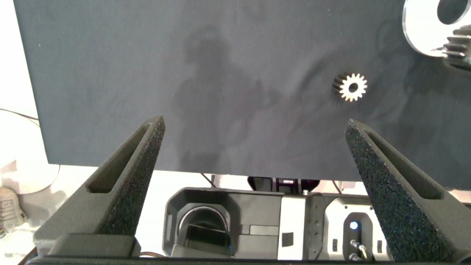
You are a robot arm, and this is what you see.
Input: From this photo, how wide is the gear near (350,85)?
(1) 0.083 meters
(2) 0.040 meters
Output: (2) 0.040 meters
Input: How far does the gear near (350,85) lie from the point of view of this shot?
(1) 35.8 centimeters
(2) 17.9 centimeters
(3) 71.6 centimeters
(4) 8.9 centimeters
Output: (1) 35.8 centimeters
